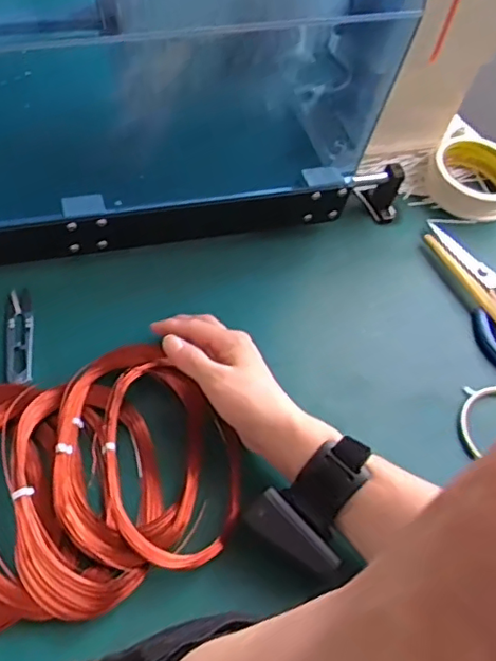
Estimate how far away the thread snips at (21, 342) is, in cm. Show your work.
Opposite edges: (18, 290), (18, 383)
Real size ≈ 8.1 cm
Apparent size = 383 - 290 = 93 px
Focal length ≈ 610 px
Depth = focal length × real size / apparent size = 610 × 8.1 / 93 = 53.1 cm
